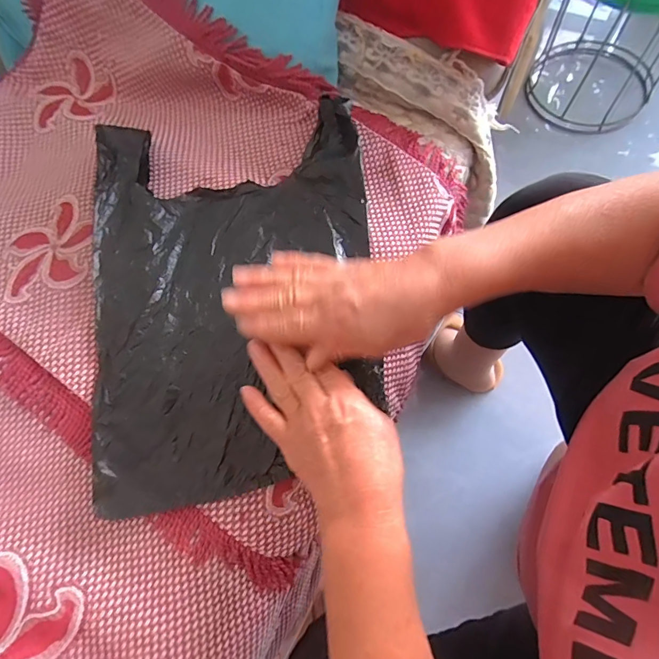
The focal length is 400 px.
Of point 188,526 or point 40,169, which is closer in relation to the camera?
point 188,526

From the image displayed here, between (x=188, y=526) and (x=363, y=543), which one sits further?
(x=188, y=526)

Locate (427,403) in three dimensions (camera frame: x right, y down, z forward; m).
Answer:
(0.185, 0.139, 0.756)

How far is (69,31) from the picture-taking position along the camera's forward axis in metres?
0.50

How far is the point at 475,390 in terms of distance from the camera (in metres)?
0.74

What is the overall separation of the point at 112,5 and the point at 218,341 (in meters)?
0.43

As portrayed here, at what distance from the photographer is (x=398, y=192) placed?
0.44m

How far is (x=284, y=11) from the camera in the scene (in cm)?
45.5

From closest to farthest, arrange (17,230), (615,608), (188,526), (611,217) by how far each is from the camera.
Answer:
(615,608) → (611,217) → (188,526) → (17,230)

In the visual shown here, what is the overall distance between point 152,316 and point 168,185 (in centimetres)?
15.6

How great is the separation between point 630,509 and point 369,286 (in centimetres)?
21.5

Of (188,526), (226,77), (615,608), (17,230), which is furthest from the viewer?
(226,77)

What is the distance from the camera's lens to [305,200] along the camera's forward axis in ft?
1.34

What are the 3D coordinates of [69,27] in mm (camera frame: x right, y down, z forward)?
(-324, -375, 499)

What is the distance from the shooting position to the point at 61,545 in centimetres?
33.4

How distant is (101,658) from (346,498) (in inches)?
9.57

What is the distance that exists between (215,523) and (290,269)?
22.2 cm

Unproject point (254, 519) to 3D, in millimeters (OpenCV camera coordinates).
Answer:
(-64, 161, 340)

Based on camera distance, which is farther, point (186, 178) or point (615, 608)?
point (186, 178)

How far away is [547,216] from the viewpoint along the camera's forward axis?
0.30 m

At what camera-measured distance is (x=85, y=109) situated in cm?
50.3

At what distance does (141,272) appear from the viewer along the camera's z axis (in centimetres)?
38.1

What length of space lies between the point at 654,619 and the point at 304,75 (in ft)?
1.73
